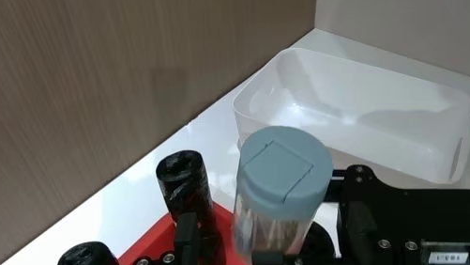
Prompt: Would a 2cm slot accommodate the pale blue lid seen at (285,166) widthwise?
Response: no

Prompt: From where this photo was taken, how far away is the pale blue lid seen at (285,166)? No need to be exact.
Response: about 7in

